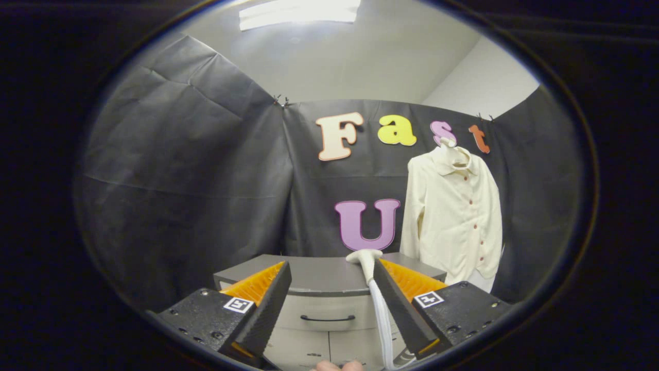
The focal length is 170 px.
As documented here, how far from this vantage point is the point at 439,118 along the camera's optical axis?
93.6 cm

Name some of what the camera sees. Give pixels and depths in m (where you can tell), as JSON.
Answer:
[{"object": "cream button-up shirt", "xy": [453, 221], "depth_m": 0.423}, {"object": "white hose", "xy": [382, 319]}, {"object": "hanger", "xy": [447, 142]}, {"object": "dark handle", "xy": [327, 318], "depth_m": 0.254}, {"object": "black cloth wall", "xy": [206, 180], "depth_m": 0.419}, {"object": "garment steamer", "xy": [367, 259], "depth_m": 0.372}]

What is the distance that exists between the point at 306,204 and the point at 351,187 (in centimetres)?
24.5

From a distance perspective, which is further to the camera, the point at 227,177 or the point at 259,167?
the point at 259,167

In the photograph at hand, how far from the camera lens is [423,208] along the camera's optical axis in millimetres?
442

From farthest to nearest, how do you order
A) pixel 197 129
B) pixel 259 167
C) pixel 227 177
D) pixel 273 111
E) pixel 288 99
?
pixel 288 99 > pixel 273 111 > pixel 259 167 > pixel 227 177 > pixel 197 129

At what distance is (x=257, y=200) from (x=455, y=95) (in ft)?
8.56

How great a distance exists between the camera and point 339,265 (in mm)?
437

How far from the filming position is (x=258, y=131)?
27.08 inches

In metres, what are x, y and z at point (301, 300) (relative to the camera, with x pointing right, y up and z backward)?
(-0.062, -0.242, -0.260)

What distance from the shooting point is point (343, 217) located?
81.5 centimetres

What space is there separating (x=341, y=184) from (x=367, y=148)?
0.879 ft

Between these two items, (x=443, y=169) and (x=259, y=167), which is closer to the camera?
(x=443, y=169)

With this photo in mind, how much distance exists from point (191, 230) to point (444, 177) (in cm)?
80.2

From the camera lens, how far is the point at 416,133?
2.934ft

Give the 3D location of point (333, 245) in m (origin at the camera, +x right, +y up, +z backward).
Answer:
(0.004, -0.306, -0.808)

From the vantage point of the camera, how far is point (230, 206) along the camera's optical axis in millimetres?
497

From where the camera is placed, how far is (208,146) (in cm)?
42.1
